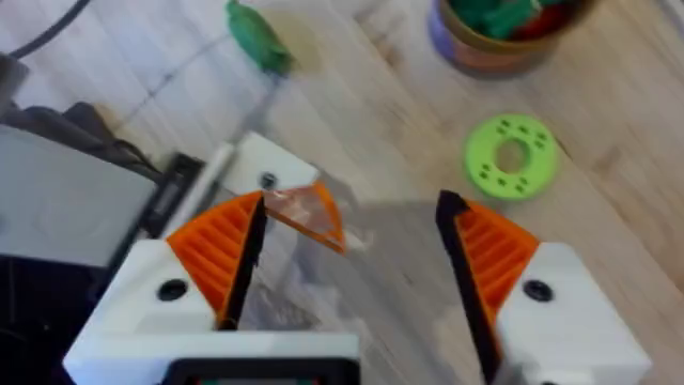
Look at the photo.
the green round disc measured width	89 millimeters.
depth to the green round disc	391 millimeters.
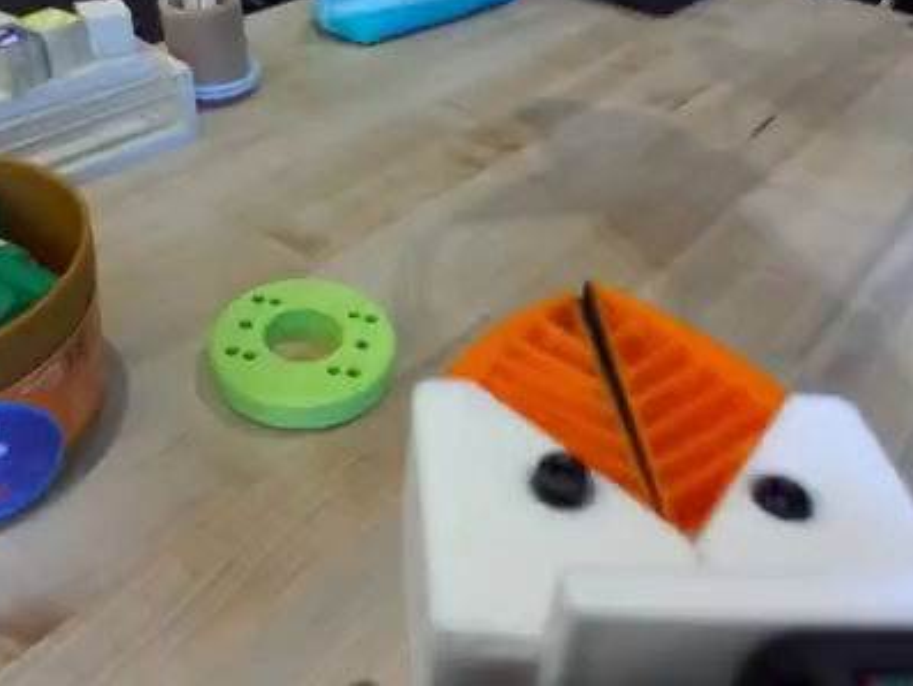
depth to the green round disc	406 millimeters.
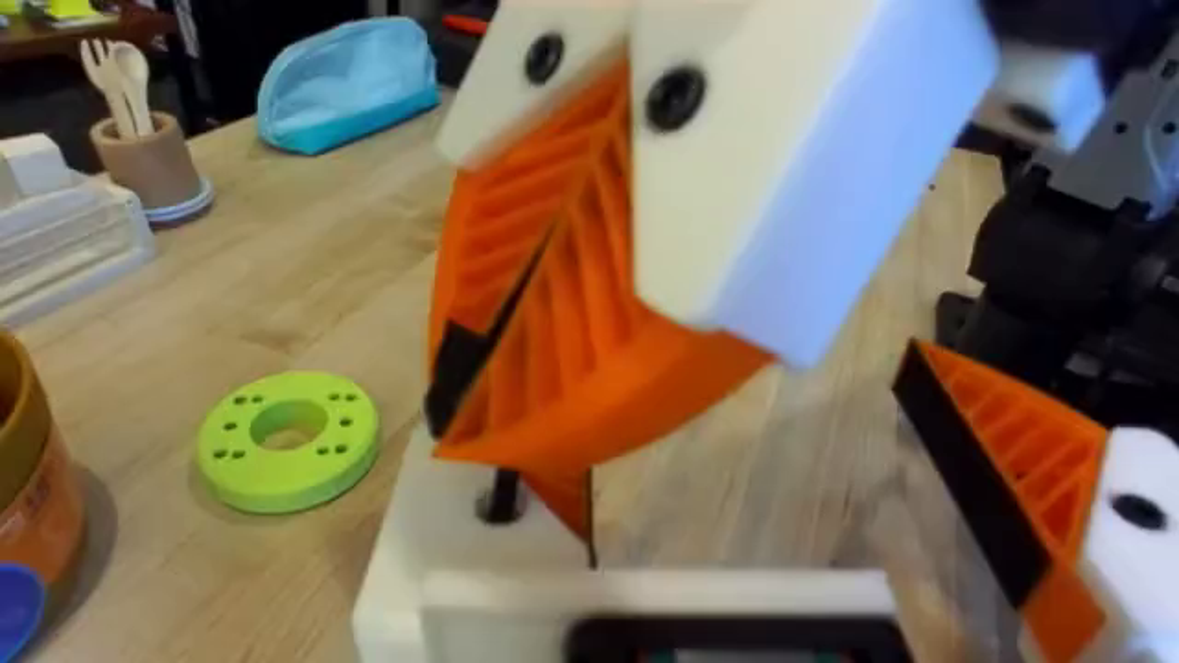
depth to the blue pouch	672 millimeters.
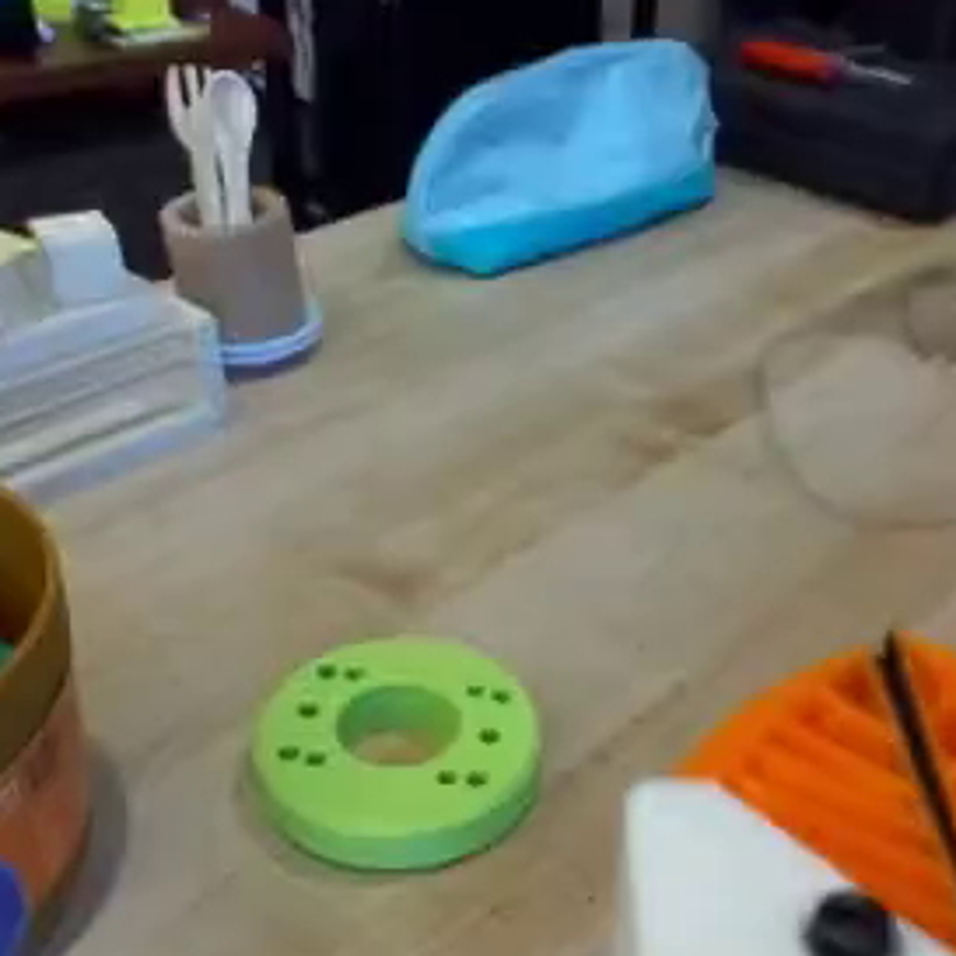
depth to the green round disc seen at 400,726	412 millimeters.
